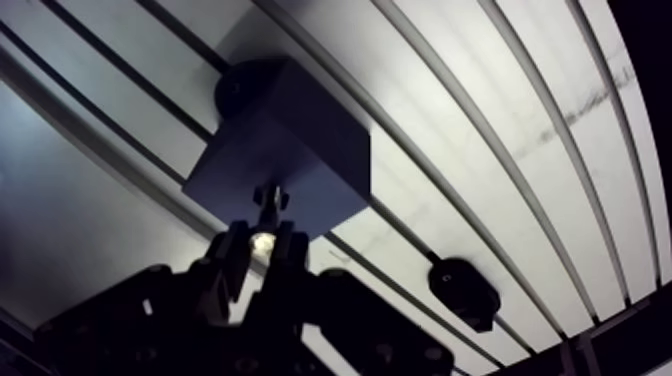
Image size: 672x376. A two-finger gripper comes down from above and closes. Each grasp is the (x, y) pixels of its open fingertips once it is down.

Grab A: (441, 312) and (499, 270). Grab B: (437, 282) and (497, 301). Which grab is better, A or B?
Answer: A

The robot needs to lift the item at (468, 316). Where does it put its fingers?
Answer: [[435, 310], [503, 273]]

